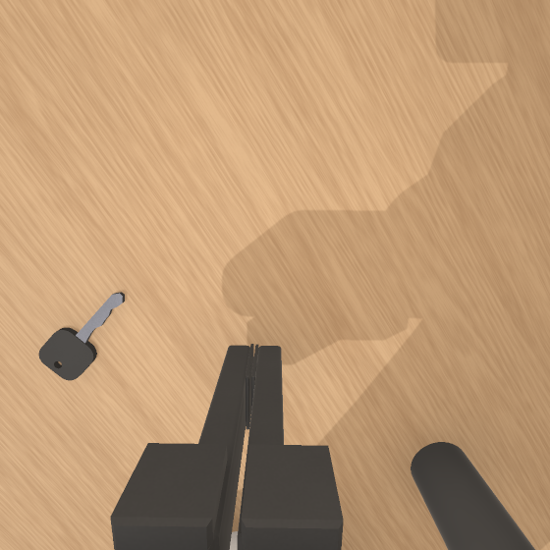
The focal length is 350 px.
Q: How far is the cylinder at column 464, row 502 from where the picture was taken? Answer in a sentence.
A: That's 153 millimetres.
Q: Can you tell how far the key at column 77, row 344 is from the camera? Tell me briefly.
A: Somewhere near 172 millimetres.
Q: the depth at pixel column 285, row 366? Answer in a sentence.
A: That's 179 millimetres.
Q: Is it pixel column 112, row 44 or pixel column 16, row 462 that's farther from the camera? Tell me briefly.
A: Looks like pixel column 16, row 462.
Q: Could you check if pixel column 357, row 297 is closer to the camera than 400 millimetres?
A: yes
